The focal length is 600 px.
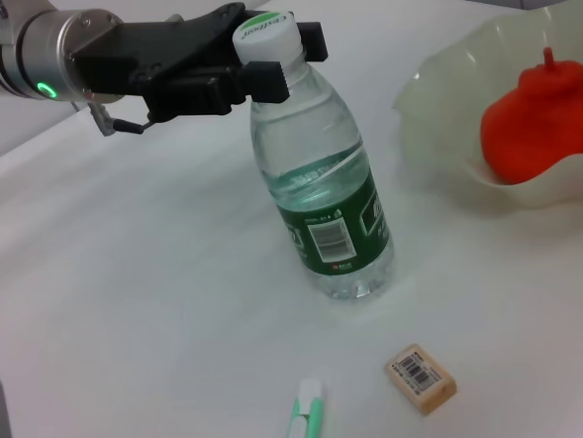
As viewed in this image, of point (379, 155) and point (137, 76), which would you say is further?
point (379, 155)

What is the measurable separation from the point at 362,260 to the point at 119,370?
0.18 m

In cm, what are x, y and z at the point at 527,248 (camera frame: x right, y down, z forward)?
(14.0, 1.7, 35.6)

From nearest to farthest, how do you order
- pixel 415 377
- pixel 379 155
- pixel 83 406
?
pixel 415 377, pixel 83 406, pixel 379 155

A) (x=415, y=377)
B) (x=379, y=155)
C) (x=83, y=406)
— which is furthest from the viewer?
(x=379, y=155)

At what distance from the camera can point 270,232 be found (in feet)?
1.51

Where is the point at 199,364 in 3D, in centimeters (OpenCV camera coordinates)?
(-5.8, 9.2, 38.1)

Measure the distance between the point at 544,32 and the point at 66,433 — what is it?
43.6cm

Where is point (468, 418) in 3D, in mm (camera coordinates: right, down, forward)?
(85, 96, 289)

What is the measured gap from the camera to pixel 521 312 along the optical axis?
0.32 m

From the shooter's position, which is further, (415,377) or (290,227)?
(290,227)

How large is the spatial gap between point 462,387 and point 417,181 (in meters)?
0.18

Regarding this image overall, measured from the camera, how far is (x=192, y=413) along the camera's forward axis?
0.35 m

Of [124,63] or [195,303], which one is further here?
[195,303]

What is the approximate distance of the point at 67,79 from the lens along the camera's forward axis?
15.06 inches

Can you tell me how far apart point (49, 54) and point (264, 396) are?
247mm

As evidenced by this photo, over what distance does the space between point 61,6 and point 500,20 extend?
0.55 m

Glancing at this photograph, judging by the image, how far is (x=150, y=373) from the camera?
39.0cm

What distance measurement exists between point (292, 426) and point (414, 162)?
233 millimetres

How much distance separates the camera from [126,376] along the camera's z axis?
1.303 feet

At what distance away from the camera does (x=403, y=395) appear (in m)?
0.31

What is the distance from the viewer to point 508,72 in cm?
46.1

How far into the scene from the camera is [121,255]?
511 mm
